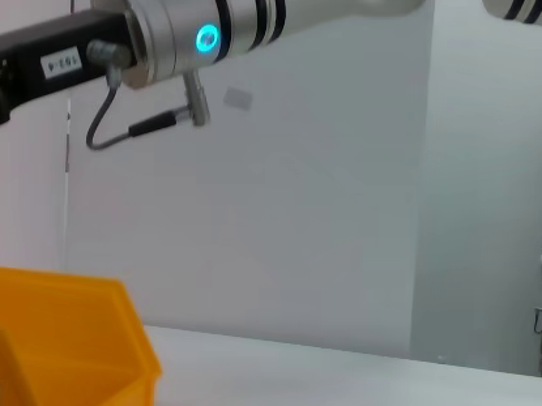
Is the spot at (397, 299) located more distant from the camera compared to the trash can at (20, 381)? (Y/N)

Y

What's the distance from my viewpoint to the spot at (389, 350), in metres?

0.864 metres

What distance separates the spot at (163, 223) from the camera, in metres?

0.900 metres

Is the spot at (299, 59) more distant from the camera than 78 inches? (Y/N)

N

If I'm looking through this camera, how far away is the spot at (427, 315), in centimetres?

259.8 centimetres

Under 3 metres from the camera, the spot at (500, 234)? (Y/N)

Y

